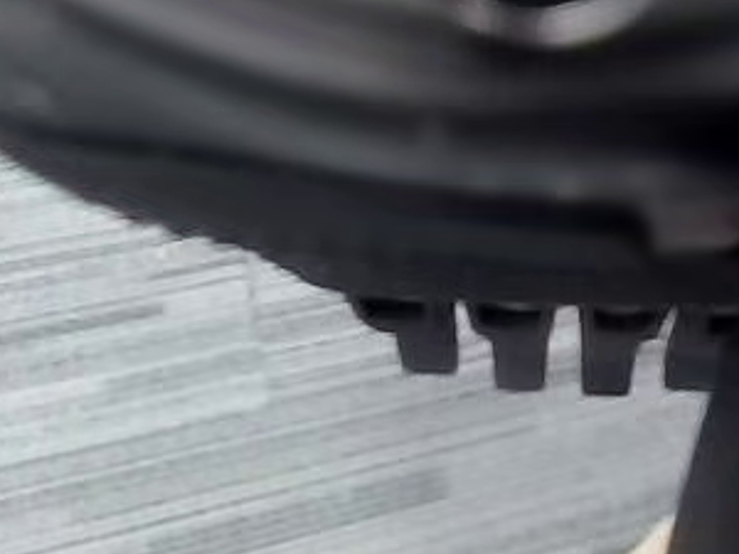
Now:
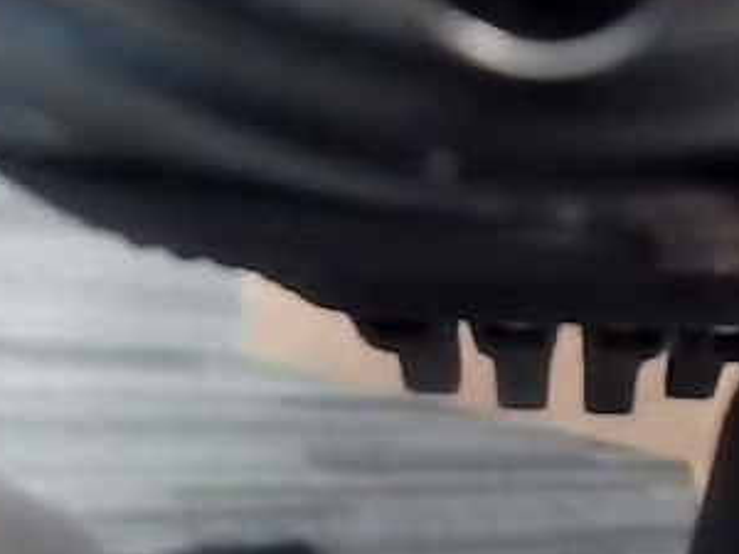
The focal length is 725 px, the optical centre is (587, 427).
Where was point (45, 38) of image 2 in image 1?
moved
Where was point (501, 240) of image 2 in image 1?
on the gripper
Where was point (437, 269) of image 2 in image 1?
on the gripper
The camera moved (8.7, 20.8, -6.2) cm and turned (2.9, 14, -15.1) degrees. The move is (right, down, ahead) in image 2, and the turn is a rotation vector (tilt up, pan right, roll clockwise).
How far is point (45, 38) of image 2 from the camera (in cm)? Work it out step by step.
Same point in image 1: it moved, so can't triangulate
Depth by eye ≈ 4.3 cm
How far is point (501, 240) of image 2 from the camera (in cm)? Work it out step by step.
Same point in image 1: it moves with the camera, so can't triangulate
Depth by eye ≈ 5.8 cm
